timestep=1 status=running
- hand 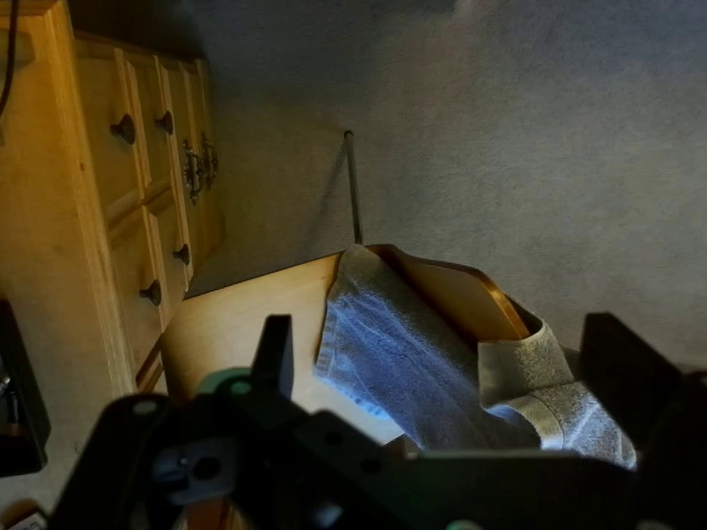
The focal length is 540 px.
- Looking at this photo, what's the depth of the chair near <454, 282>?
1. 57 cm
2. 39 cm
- 1.
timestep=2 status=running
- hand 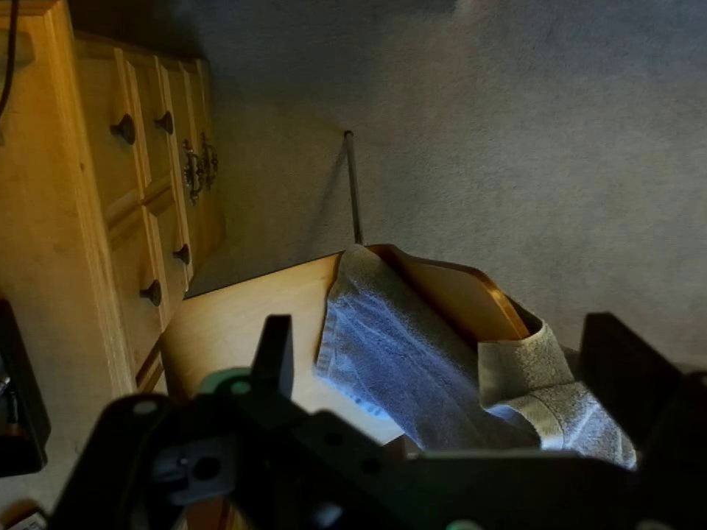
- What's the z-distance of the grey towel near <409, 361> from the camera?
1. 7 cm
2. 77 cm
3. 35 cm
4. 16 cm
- 2.
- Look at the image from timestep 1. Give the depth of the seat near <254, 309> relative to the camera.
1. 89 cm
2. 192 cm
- 1.
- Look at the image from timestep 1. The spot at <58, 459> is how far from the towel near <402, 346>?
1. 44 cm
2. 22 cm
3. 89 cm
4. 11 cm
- 1.
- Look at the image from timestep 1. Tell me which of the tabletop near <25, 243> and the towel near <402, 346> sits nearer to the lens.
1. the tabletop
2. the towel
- 1.
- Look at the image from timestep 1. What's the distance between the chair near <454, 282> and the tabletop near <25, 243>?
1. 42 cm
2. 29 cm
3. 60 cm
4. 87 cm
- 1.
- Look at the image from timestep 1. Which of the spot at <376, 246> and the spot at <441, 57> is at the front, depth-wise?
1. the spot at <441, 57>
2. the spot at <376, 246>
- 2.
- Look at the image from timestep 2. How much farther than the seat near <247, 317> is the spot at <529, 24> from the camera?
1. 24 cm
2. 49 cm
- 1.
